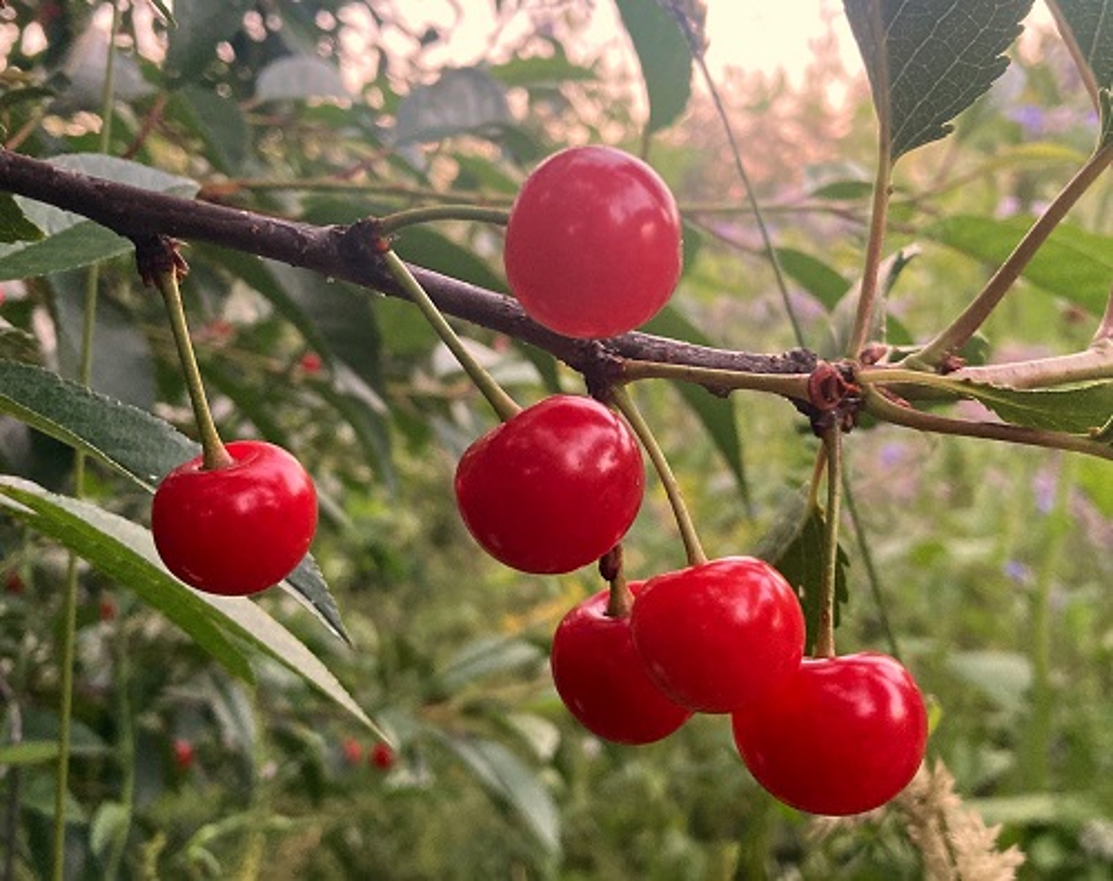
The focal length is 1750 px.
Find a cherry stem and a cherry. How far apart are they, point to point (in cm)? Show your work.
Cherry stem: at (829, 543), depth ≈ 20.1 cm
Cherry: at (593, 243), depth ≈ 17.2 cm
Gap in the image plane ≈ 4.2 cm
Depth gap = 20.1 - 17.2 = 2.9 cm
Distance = √(gap in the image plane² + depth gap²) = √(4.2² + 2.9²) = 5.1 cm
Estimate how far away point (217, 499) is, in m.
0.19
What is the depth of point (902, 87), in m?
0.21
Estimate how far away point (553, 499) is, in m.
0.18
